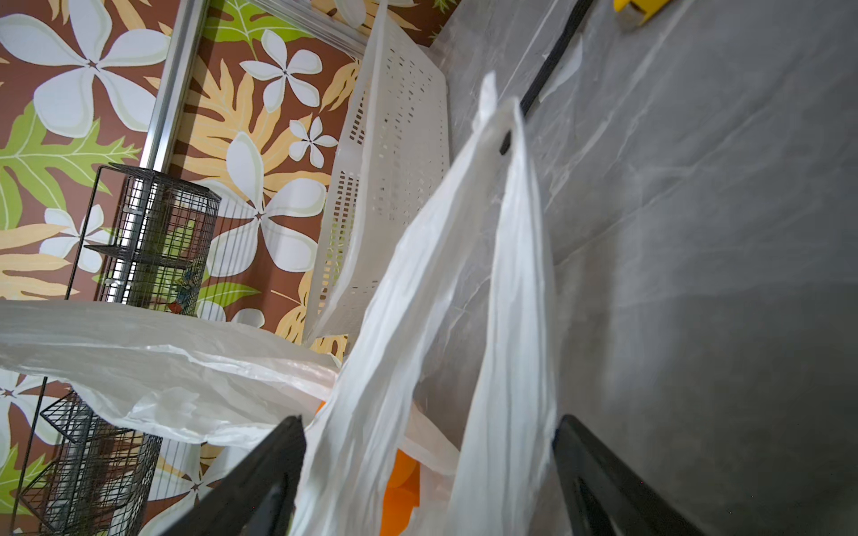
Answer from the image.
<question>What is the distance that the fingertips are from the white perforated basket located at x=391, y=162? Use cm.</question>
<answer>20.0 cm.</answer>
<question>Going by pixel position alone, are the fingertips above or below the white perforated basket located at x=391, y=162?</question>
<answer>Below.</answer>
